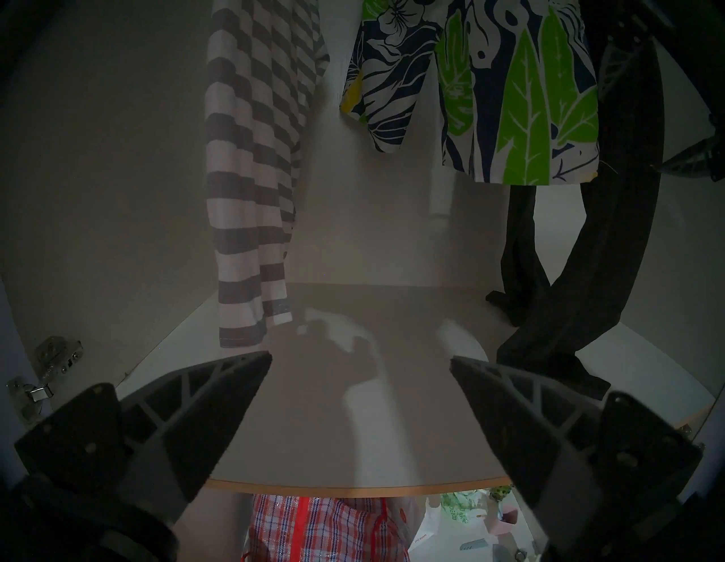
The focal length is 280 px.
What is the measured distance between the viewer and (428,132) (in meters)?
0.60

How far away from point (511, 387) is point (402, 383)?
31.6 centimetres

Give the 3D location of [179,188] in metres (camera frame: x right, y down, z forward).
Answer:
(-0.337, -0.169, 0.475)

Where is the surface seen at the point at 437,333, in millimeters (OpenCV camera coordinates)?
(143, 100, 504)

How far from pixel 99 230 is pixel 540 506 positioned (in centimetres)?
45.6

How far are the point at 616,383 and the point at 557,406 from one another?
1.570 ft

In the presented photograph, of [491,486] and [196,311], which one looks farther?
[196,311]

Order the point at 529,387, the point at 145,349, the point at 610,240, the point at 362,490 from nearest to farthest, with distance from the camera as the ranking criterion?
1. the point at 529,387
2. the point at 362,490
3. the point at 610,240
4. the point at 145,349

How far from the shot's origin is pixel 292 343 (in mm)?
456

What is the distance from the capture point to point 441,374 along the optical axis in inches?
15.53

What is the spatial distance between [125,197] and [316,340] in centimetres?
35.9

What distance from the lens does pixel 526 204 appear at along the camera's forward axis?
1.602 feet

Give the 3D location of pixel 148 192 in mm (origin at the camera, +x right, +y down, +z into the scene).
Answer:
(-332, -137, 389)

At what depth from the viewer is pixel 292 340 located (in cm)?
46.2

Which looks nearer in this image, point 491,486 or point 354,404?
point 491,486

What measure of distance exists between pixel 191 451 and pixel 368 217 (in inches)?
24.96

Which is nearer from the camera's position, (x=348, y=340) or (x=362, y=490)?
(x=362, y=490)

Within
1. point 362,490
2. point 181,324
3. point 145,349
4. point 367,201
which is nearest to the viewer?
point 362,490

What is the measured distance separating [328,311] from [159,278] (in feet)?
1.02

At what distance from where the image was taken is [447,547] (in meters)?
0.67

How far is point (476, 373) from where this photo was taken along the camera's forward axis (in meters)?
0.09

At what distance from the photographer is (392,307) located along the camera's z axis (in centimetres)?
59.8

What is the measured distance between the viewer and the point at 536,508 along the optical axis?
56 millimetres
